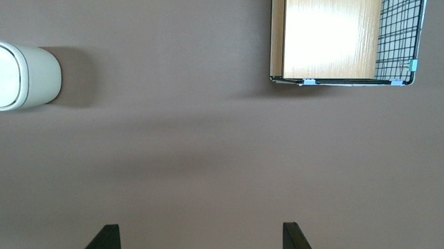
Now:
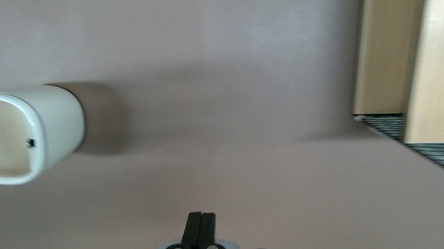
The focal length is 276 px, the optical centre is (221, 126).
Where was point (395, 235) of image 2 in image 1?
[309, 183]
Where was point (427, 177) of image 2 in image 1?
[330, 133]
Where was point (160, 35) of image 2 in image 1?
[125, 13]
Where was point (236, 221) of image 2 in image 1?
[181, 168]
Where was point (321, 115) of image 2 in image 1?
[247, 80]
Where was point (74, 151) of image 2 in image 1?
[50, 102]
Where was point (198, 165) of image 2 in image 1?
[151, 118]
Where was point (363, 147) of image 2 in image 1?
[280, 107]
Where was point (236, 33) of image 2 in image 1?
[182, 14]
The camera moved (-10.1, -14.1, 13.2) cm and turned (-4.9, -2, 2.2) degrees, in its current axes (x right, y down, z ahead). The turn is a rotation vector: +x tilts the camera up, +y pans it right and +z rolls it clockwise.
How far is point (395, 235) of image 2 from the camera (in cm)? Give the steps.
In image 1: (309, 183)
Lens distortion: small
With the camera's turn undone = (309, 183) rotated by (4.9, 2, -2.2) degrees = (320, 156)
Parallax in y = 156 − 235 = -79 px
Pixels from centre = 156 − 126 = 30 px
Depth = (focal length × move down − pixels from centre × move ahead) / parallax = (276 × (-14.1) − 30 × 13.2) / (-79) = (-3891.6 − 396) / (-79) = -4287.6 / (-79) = 54.3 cm
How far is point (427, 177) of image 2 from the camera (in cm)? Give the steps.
In image 1: (330, 133)
Lens distortion: small
With the camera's turn undone = (330, 133) rotated by (4.9, 2, -2.2) degrees = (341, 105)
Parallax in x = 341 − 427 = -86 px
Pixels from centre = 341 − 221 = 120 px
Depth = (focal length × move right − pixels from centre × move ahead) / parallax = (276 × (-10.1) − 120 × 13.2) / (-86) = (-2787.6 − 1584) / (-86) = -4371.6 / (-86) = 50.8 cm
